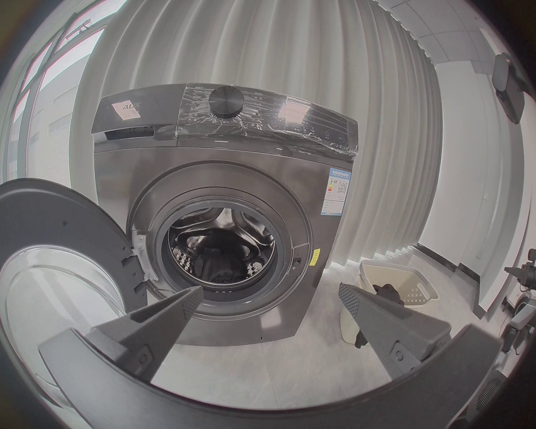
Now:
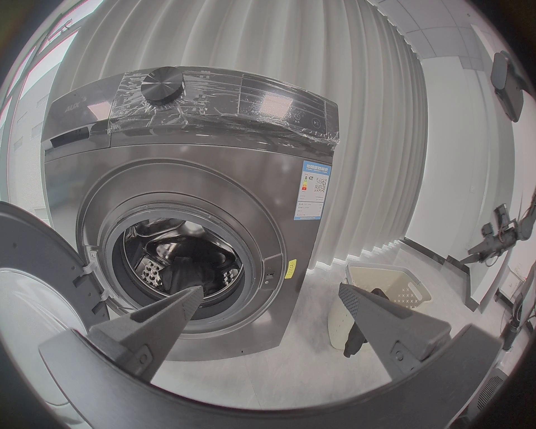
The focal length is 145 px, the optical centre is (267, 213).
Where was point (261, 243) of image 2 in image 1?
[293, 232]
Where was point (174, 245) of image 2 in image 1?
[202, 237]
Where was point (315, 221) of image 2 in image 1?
[337, 217]
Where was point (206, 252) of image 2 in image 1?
[232, 245]
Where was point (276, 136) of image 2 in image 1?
[311, 148]
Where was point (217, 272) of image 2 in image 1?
[242, 263]
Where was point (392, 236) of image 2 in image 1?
[406, 241]
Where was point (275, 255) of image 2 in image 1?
[303, 244]
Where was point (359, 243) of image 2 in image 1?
[372, 246]
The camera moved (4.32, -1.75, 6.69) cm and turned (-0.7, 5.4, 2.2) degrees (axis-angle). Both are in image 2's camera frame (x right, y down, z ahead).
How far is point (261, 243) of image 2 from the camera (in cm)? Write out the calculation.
In image 1: (293, 232)
Lens distortion: small
Without the rotation = (293, 232) rotated by (0.7, -5.4, -2.2) degrees = (280, 229)
Parallax in x = 280 − 261 = 19 px
Pixels from centre = 280 − 267 = 13 px
Depth = (focal length × move right − pixels from centre × move ahead) ÷ parallax = (145 × 4.32 − 13 × 6.69) ÷ 19 = (626.4 − 86.97) ÷ 19 = 539.43 ÷ 19 = 28.4 cm
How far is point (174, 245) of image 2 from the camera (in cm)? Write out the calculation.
In image 1: (202, 237)
Lens distortion: too large to triangulate
Depth by eye ≈ 51.8 cm
